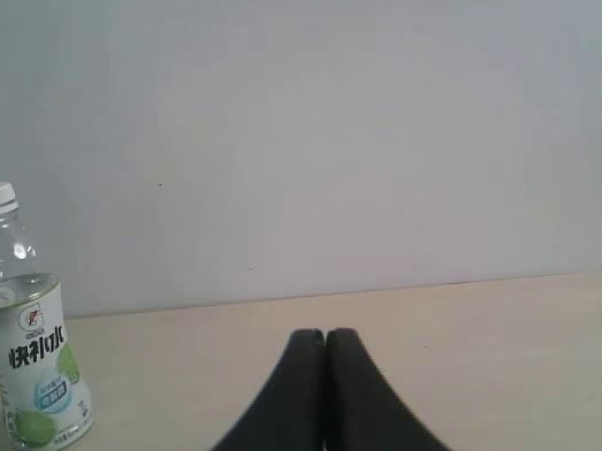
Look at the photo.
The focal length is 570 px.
Measured from the camera, the closer of the bottle at (29, 357) and point (192, 36) is the bottle at (29, 357).
Point (410, 291) and the bottle at (29, 357) sit about 423 mm from each other.
The camera depth at point (274, 189) is 678 mm.
As for point (165, 182) and point (175, 375), the farther away is point (165, 182).
The photo places point (563, 261) at a depth of 693 mm.
